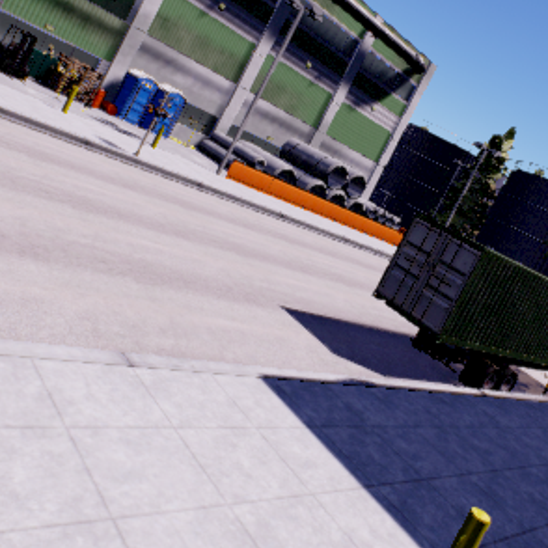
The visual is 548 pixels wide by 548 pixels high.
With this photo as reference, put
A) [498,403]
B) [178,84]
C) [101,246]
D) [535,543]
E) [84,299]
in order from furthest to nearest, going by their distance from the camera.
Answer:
[178,84] → [498,403] → [101,246] → [84,299] → [535,543]

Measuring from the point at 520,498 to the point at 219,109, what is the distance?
3471cm

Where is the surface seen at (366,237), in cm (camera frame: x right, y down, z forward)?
(610, -246, 3820)

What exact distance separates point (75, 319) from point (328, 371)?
504cm

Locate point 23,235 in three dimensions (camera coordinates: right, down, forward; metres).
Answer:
(-4.40, -0.78, 11.65)

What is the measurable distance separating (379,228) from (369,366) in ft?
90.8

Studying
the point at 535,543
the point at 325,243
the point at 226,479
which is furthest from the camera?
the point at 325,243

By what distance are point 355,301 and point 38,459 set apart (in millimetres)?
14619

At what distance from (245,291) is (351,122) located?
35.3 m

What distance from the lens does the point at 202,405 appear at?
8.13 meters

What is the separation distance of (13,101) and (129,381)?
1852 cm

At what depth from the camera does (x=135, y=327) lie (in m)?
10.1

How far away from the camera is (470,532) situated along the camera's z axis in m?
5.76

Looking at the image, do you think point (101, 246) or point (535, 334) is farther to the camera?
point (535, 334)

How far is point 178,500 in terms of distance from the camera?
621 cm

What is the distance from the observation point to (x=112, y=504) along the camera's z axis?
5.80m

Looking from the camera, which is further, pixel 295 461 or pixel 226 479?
pixel 295 461

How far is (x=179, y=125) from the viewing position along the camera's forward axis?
39394 millimetres

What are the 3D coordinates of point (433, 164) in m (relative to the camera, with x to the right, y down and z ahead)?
(19.88, -13.63, 70.91)

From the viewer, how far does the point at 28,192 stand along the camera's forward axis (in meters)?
14.3

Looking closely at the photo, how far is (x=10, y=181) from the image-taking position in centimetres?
1440

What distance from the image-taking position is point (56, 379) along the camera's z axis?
7.24m

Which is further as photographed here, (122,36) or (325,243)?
(122,36)
